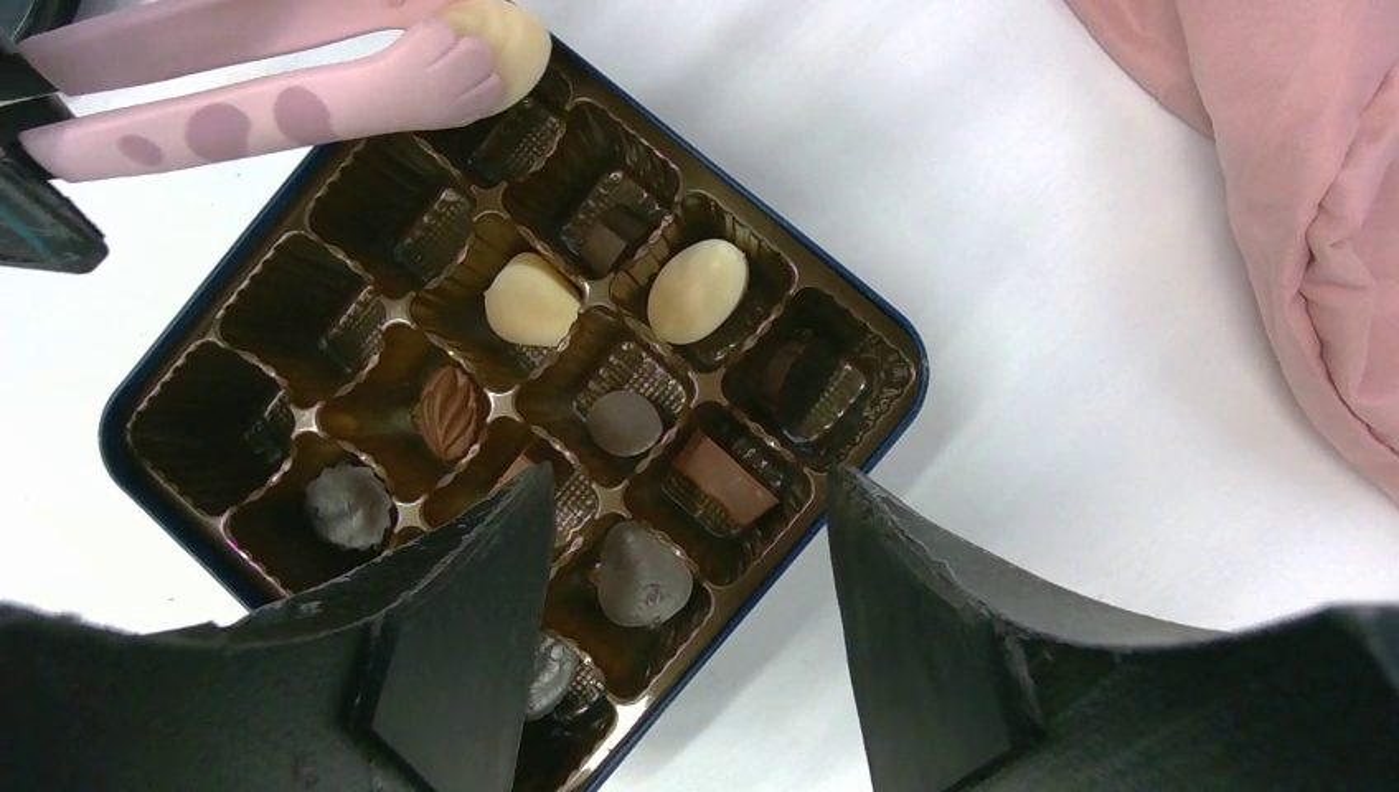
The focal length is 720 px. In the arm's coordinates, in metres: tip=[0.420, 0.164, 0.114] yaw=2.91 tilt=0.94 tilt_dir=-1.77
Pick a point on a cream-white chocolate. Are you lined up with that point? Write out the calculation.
Cream-white chocolate: at (495, 45)
Where the gripper would land if it went straight down: (701, 465)
Offset right in the picture ≈ -0.042 m
Offset up in the picture ≈ 0.094 m
Picture right, in the arm's axes = (cos(yaw), sin(yaw)) = (cos(2.91), sin(2.91)) = (-0.973, 0.230)
Picture up, in the arm's axes = (-sin(yaw), cos(yaw)) = (-0.230, -0.973)
Move = offset right · picture right + offset up · picture up = -0.042 · (-0.973, 0.230) + 0.094 · (-0.230, -0.973) = (0.019, -0.101) m
New position = tip + move = (0.420, 0.164) + (0.019, -0.101) = (0.439, 0.063) m
Length of the move = √(0.019² + (-0.101)²) = 0.103 m
Lined up (within 0.02 m)? 0.103 ≥ 0.02, so no
